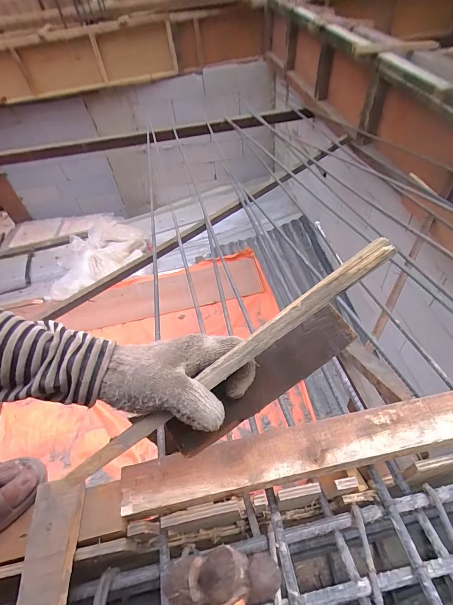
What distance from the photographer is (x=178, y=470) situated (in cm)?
41.7

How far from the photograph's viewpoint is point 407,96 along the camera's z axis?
121.7cm

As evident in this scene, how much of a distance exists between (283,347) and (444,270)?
1.247 m

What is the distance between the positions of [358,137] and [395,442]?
1.475m

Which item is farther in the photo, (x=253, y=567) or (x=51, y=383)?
(x=253, y=567)

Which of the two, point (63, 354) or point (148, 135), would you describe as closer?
point (63, 354)

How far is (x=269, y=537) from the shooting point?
39.7 cm

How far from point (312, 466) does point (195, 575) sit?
171 mm

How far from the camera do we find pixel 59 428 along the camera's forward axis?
2116 millimetres

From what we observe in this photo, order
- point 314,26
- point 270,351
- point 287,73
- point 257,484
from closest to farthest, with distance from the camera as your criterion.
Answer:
point 270,351 → point 257,484 → point 314,26 → point 287,73

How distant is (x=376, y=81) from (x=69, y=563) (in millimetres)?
1646

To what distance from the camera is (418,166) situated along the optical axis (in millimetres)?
1280

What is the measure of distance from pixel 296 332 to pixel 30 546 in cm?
38.8

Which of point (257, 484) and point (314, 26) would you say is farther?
point (314, 26)

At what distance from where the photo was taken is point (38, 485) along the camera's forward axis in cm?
41.7

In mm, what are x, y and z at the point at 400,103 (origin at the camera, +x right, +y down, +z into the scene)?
(684, -782, 1281)

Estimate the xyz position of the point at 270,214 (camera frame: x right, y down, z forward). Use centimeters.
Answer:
(35.4, -71.2, 265.0)

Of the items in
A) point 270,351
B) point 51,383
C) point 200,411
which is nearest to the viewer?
point 200,411

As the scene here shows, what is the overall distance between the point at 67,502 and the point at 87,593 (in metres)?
0.110

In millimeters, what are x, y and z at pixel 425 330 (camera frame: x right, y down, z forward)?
(849, 119, 1395)

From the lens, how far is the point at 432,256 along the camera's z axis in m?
1.250

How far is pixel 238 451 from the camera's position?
0.421m

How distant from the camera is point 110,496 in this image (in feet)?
1.349
